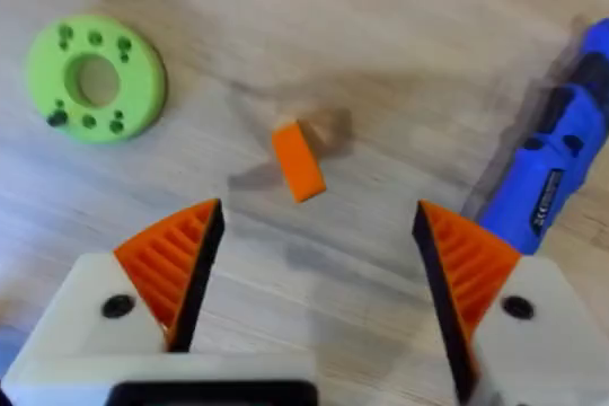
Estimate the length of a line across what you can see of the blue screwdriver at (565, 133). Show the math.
True span ~ 4.5 cm
Edge pixels: (539, 118), (596, 152)
Span in the image = sqrt((596 - 539)**2 + (152 - 118)**2) = 66 px
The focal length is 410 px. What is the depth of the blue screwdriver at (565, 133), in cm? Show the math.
Depth = focal length * true span / span in the image = 410 * 4.5 / 66 = 28.0 cm
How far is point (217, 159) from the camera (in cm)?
32.0
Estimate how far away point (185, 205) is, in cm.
32.7
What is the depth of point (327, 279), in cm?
35.0
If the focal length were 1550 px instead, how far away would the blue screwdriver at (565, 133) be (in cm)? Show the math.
Depth = focal length * true span / span in the image = 1550 * 4.5 / 66 = 105.7 cm
